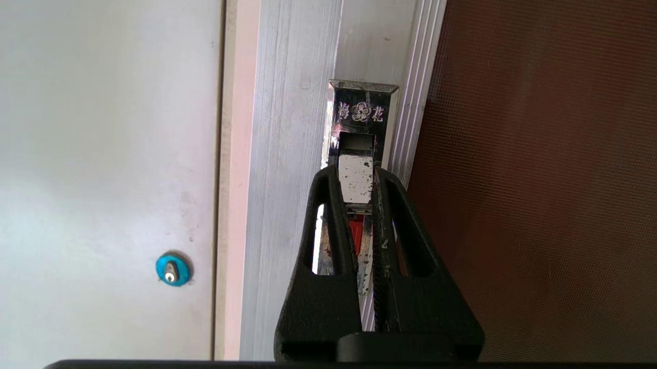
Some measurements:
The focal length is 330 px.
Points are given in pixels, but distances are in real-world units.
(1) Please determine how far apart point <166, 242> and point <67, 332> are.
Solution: 0.225 m
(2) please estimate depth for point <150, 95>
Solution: 0.368 m
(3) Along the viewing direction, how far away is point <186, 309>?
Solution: 0.447 m
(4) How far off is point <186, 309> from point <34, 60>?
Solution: 0.340 m
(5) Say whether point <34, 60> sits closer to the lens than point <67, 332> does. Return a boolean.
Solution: True
